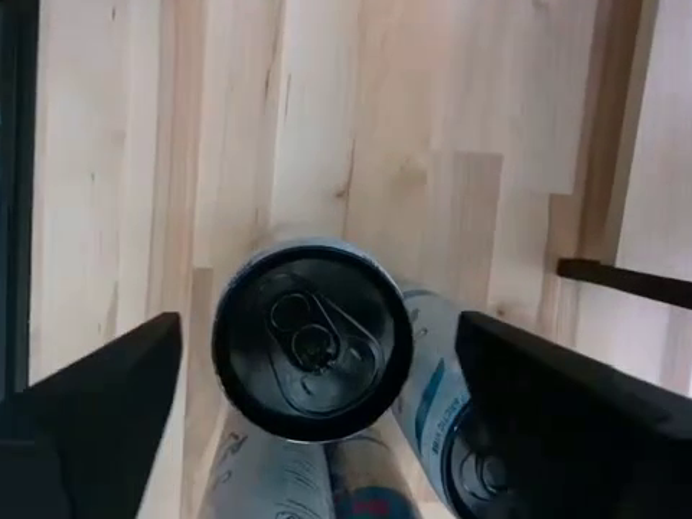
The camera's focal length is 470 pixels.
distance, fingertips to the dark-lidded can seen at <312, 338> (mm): 18
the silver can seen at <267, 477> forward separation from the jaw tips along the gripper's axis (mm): 41
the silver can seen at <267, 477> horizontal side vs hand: left
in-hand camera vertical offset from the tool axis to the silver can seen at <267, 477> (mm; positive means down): 85
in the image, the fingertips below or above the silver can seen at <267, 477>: above
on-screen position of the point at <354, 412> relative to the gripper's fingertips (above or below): below
